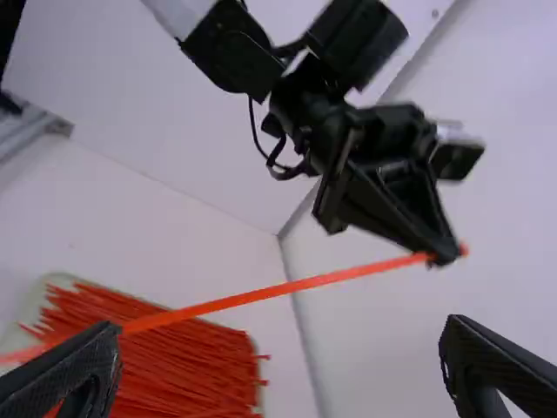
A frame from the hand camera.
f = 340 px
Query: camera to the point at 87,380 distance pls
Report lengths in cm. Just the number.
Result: 8
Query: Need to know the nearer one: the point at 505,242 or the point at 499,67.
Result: point at 505,242
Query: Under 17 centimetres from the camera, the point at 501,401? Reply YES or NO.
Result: YES
